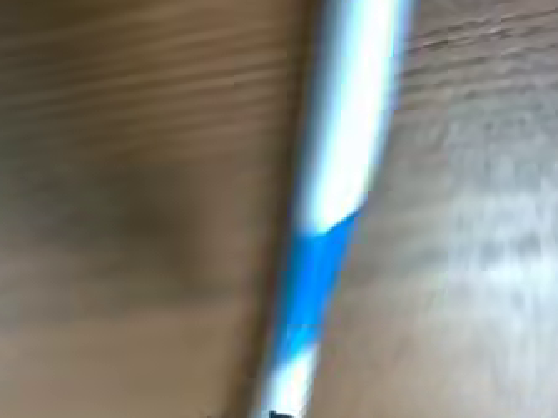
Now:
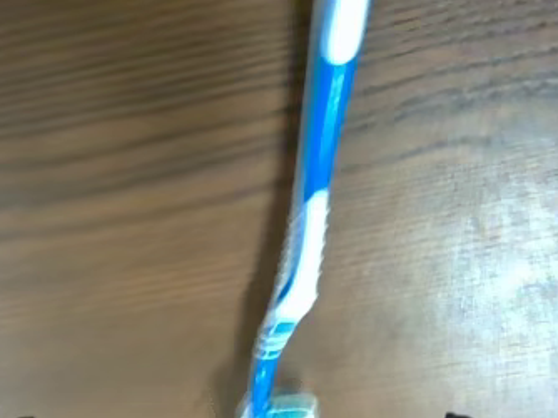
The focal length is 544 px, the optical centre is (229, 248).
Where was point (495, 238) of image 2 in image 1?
[522, 397]
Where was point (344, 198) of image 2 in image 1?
[343, 347]
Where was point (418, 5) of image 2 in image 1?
[456, 144]
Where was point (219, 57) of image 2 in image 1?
[191, 189]
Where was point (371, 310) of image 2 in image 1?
out of view
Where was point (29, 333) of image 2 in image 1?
out of view
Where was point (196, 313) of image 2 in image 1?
out of view
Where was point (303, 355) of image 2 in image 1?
out of view
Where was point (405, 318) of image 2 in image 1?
out of view
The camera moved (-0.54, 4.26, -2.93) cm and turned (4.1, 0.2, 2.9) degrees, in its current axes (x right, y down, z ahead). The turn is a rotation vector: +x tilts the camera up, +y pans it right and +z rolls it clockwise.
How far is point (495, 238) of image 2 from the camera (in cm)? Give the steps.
Match in image 1: (522, 397)
Lens distortion: small
Without the rotation = (522, 397) rotated by (-4.1, -0.2, -2.9) degrees = (534, 424)
Shift in y = 424 - 238 = 186 px
Pixels from centre = 424 - 248 = 176 px
Depth = (focal length * move down - pixels from centre * move ahead) / shift = (544 * 4.26 - 176 * (-2.93)) / 186 = (2317.44 - (-515.68)) / 186 = 2833.12 / 186 = 15.2 cm
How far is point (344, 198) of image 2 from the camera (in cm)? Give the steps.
Match in image 1: (343, 347)
Lens distortion: small
Without the rotation = (343, 347) rotated by (-4.1, -0.2, -2.9) degrees = (349, 382)
Shift in y = 382 - 198 = 184 px
Pixels from centre = 382 - 248 = 134 px
Depth = (focal length * move down - pixels from centre * move ahead) / shift = (544 * 4.26 - 134 * (-2.93)) / 184 = (2317.44 - (-392.62)) / 184 = 2710.06 / 184 = 14.7 cm
